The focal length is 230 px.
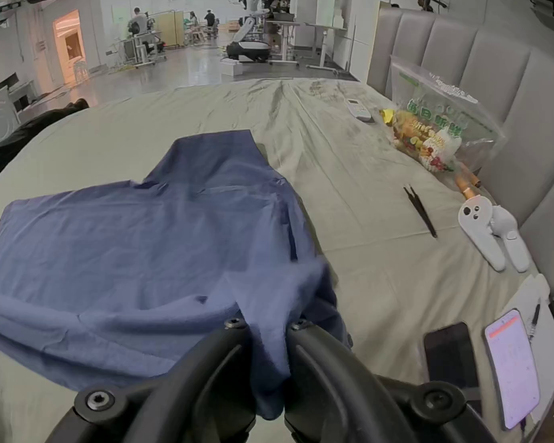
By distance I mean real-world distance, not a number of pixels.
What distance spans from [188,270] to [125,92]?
3.65 m

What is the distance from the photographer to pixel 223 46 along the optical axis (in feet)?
13.87

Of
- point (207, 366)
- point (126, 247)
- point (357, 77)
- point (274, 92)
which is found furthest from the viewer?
point (357, 77)

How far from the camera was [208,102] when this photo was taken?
1.914 feet

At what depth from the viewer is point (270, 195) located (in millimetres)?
317

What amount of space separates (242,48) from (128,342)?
153.17 inches

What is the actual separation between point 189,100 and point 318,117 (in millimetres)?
401

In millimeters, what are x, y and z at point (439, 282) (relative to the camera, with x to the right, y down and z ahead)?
(211, 81, 240)

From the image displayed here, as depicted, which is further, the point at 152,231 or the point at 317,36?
the point at 317,36

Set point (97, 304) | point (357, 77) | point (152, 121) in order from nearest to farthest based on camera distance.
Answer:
point (97, 304)
point (152, 121)
point (357, 77)

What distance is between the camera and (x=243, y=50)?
285.6 centimetres

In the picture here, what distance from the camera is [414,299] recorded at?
0.23 metres

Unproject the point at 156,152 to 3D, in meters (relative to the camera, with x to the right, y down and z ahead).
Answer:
(-0.243, -0.139, 0.404)

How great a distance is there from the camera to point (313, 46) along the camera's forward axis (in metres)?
3.64

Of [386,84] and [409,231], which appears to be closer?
[409,231]

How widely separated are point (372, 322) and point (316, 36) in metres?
4.82

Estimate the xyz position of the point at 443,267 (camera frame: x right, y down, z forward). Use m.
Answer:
(0.228, 0.064, 0.255)

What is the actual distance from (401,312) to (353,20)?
3.55 metres

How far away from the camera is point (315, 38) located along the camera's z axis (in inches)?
132.11

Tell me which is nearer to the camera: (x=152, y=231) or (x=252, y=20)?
(x=152, y=231)

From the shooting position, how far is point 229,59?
8.236ft

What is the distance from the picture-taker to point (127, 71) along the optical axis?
3539 millimetres

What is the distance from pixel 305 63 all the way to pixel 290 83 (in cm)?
330.6
